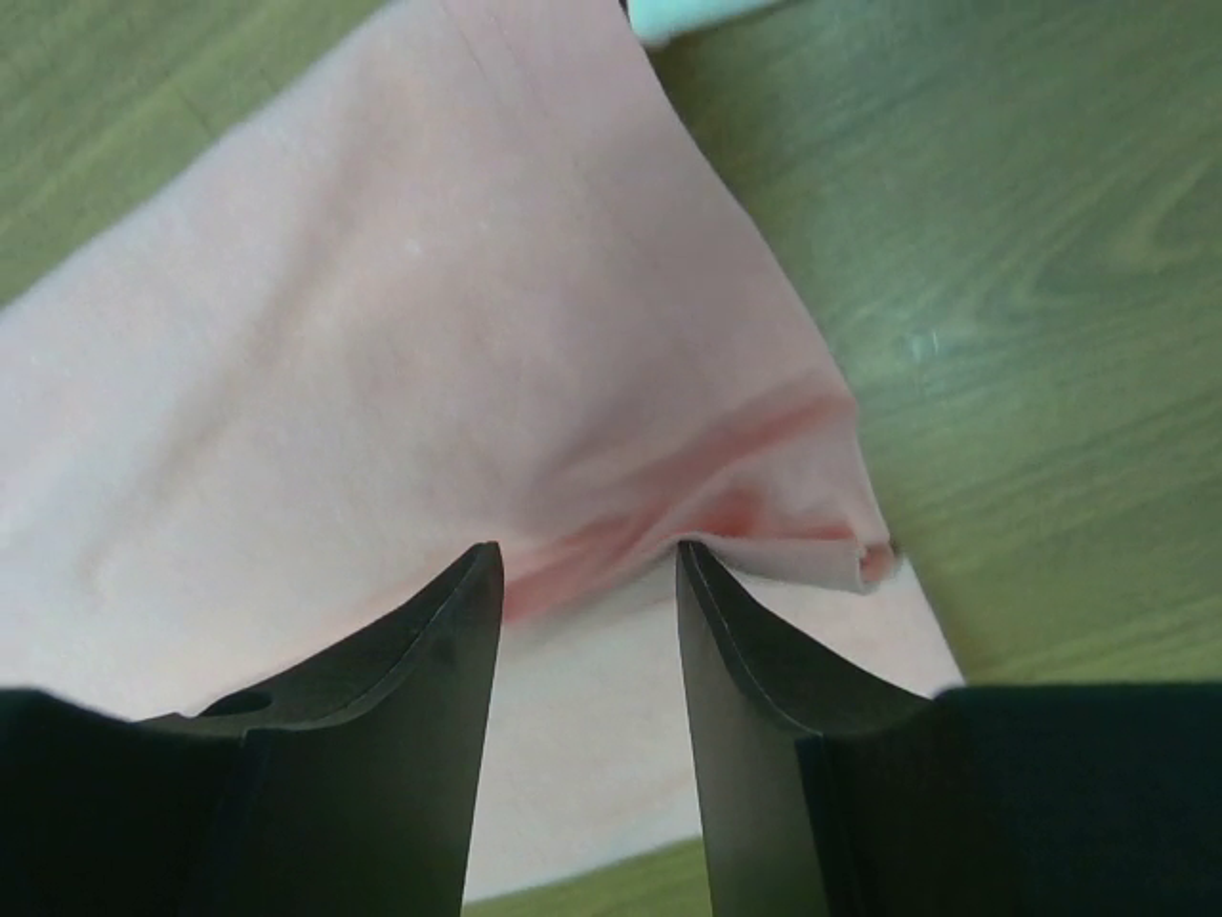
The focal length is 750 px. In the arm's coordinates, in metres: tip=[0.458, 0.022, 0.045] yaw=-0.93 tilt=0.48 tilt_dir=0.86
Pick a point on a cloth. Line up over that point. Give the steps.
Cloth: pixel (455, 304)
Where the gripper would land: (601, 503)
Offset right in the image ≈ -0.030 m
Offset up in the image ≈ 0.045 m
Image right, in the arm's axes = (cos(yaw), sin(yaw)) = (cos(-0.93), sin(-0.93)) = (0.598, -0.802)
Image up, in the arm's axes = (-sin(yaw), cos(yaw)) = (0.802, 0.598)
Move = offset right × image right + offset up × image up = -0.030 × (0.598, -0.802) + 0.045 × (0.802, 0.598) = (0.018, 0.051) m
New position = tip + move = (0.458, 0.022) + (0.018, 0.051) = (0.476, 0.073) m
Distance to move = √(0.018² + 0.051²) = 0.054 m
Lined up before the move (within 0.02 m)? 0.054 ≥ 0.02, so no
